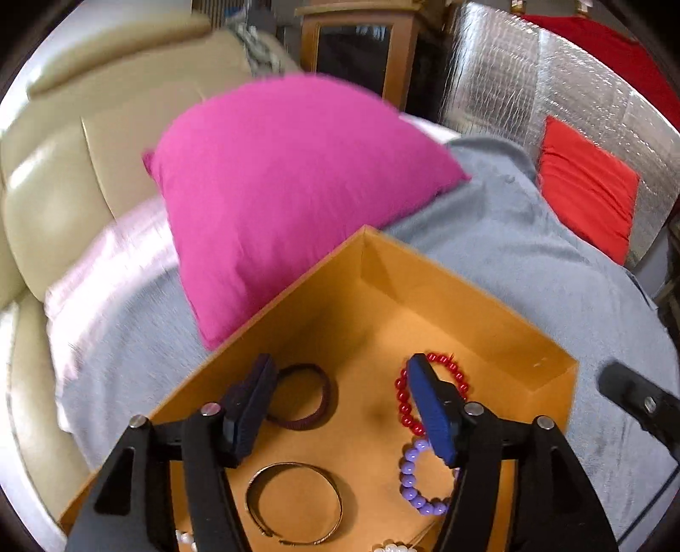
> From the camera, how far is the grey blanket seen at (531, 263)? Use cm. A rough figure will do.
30
> Give the depth of the orange box seen at (459, 306) relative to the camera. Use cm. A rough figure will do.
17
> Which object lies further away from the lens, the pink cushion seen at (281, 191) or point (247, 343)?
pink cushion seen at (281, 191)
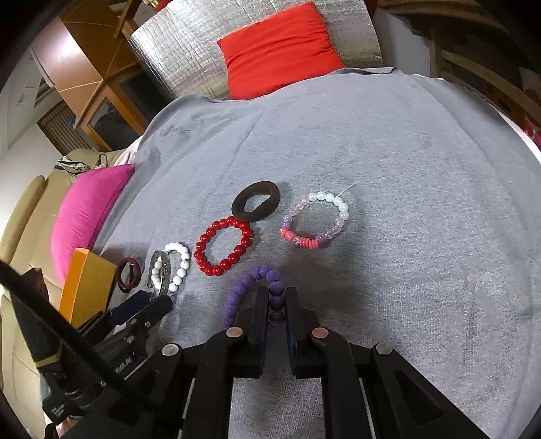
> From the camera, how far is the grey cloth seen at (388, 152)? Use cm. A rough figure will do.
18
> Give the depth of point (326, 159) relative to the camera. Use cm. A rough figure will do.
21
> Which object lies further away from the lens, point (439, 173) or point (355, 148)?
point (355, 148)
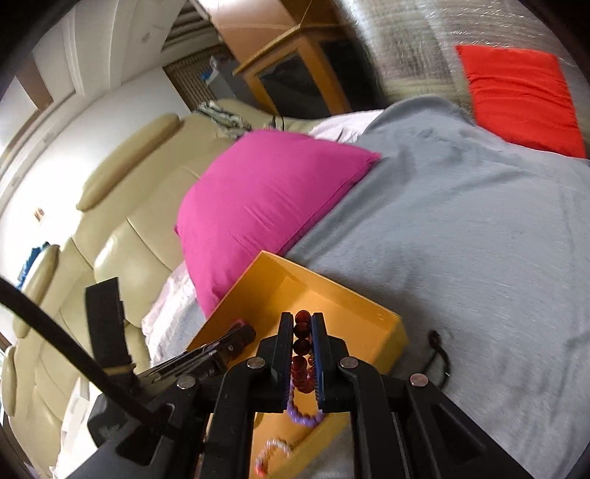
> From the camera, how far is the beige sofa seen at (122, 221)? Use cm. A rough figure will do.
56
> Give the depth of point (235, 310) relative to the camera. Use cm. A rough figure will do.
29
> Which object lies further away from the lens, point (135, 254) or the grey blanket seen at (461, 228)?
point (135, 254)
